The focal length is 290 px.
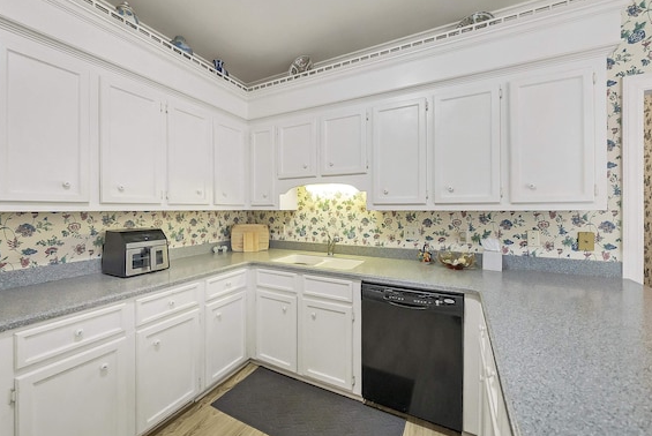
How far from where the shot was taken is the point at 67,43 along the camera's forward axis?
1.47m

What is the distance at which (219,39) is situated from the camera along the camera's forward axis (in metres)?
2.36

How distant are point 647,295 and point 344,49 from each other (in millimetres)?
2618

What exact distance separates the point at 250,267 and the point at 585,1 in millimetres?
2781

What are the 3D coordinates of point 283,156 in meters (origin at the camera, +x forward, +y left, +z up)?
(2.60, 0.39, 0.57)

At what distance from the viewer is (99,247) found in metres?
1.99

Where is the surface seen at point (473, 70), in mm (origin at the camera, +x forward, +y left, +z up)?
(1823, -952, 951)

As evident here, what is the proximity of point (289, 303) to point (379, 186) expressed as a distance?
3.77 feet

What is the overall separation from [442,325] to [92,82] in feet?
8.11

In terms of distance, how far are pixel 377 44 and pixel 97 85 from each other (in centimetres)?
210

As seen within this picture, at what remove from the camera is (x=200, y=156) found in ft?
7.63

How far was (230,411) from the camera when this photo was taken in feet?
6.56

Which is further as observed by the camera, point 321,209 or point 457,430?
point 321,209

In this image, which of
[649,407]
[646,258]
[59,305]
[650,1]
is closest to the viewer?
[649,407]

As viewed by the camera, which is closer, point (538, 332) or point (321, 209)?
point (538, 332)

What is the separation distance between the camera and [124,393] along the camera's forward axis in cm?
160

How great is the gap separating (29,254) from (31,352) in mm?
714

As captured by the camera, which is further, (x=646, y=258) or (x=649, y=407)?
(x=646, y=258)

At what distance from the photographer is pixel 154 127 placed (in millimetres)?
1966

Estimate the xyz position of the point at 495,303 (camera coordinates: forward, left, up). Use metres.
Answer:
(1.40, -0.81, -0.41)

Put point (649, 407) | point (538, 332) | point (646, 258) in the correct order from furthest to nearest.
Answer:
point (646, 258)
point (538, 332)
point (649, 407)

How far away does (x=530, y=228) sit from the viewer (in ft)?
6.67

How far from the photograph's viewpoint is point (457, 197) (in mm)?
1947
